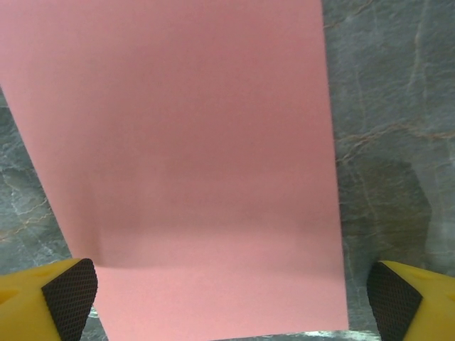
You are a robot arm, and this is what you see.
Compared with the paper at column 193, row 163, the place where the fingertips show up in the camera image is lower.
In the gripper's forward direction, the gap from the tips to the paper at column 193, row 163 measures 1 cm.
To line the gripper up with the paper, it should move 1 cm to the left and 4 cm up.
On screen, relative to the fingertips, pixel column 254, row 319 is lower.
